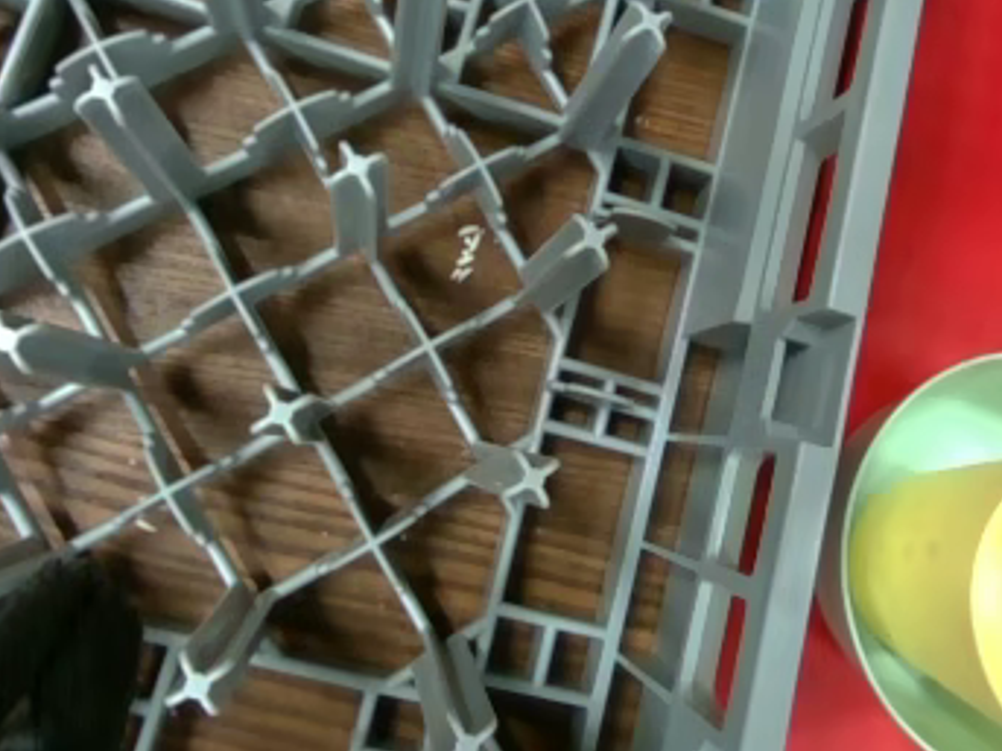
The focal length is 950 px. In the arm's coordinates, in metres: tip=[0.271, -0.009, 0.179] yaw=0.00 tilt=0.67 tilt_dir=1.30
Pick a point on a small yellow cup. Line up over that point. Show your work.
Small yellow cup: at (968, 536)
Spot straight below the gripper: (450, 502)
Gap right in the image ≈ 0.117 m
Gap up in the image ≈ -0.004 m
Image right, in the arm's axes = (cos(yaw), sin(yaw)) = (cos(0.00), sin(0.00)) = (1.000, 0.000)
Image up, in the arm's axes = (-sin(yaw), cos(yaw)) = (0.000, 1.000)
Move = gap right × image right + gap up × image up = 0.117 × (1.000, 0.000) + (-0.004) × (0.000, 1.000) = (0.117, -0.004) m
Target = tip + move = (0.271, -0.009) + (0.117, -0.004) = (0.388, -0.013) m
Distance to move = √(0.117² + (-0.004)²) = 0.117 m
Lined up to begin with (within 0.02 m)? 0.117 ≥ 0.02, so no
